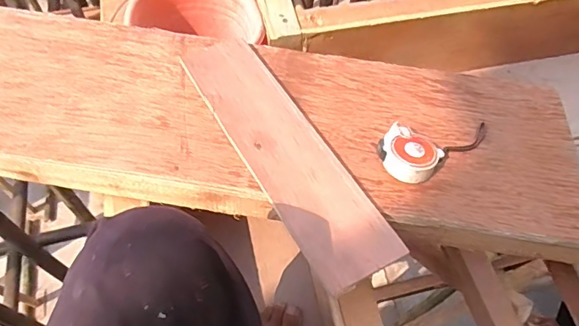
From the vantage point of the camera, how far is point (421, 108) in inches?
25.35

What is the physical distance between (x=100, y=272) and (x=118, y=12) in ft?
1.94

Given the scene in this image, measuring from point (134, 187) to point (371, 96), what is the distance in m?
0.35

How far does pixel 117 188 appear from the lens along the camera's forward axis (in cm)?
58.1

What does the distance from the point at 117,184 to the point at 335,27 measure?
44.8 cm

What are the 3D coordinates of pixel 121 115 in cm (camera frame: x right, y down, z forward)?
(-22.5, -6.4, 60.8)

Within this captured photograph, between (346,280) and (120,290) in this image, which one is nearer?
(120,290)

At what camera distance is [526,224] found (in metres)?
0.54

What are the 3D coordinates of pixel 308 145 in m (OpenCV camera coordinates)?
(0.025, -0.022, 0.576)

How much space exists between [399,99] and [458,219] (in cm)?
19.8

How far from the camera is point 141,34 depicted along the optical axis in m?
0.71

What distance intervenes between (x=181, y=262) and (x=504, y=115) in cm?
53.1

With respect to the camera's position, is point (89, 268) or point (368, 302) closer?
point (89, 268)

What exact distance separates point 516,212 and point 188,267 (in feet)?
1.38

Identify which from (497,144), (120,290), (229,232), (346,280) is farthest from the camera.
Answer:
(229,232)

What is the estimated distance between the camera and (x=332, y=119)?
62.3 cm

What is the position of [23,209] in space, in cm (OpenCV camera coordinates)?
(-122.1, 21.3, 208.6)

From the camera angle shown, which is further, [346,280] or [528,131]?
[528,131]

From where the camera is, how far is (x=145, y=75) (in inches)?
25.76

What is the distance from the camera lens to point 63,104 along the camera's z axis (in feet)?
2.01

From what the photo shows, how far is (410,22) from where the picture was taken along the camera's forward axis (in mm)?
791

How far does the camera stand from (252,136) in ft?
1.92

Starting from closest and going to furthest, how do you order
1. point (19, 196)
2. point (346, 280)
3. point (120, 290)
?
point (120, 290), point (346, 280), point (19, 196)
